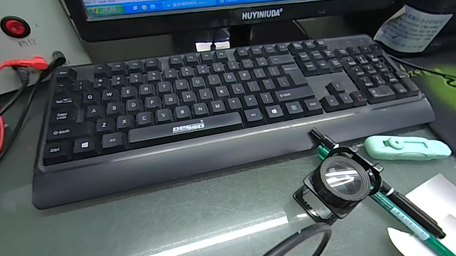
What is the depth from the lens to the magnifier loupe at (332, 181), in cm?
19.1
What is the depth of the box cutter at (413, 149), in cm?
24.4
